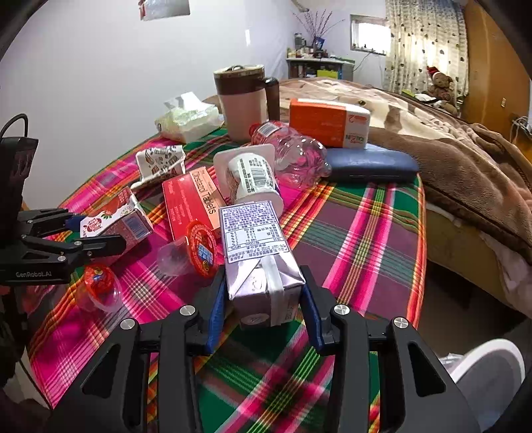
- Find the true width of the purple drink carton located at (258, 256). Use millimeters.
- 34 millimeters
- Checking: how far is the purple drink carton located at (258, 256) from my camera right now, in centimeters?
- 10.1 centimeters
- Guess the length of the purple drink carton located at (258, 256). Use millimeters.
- 78 millimeters
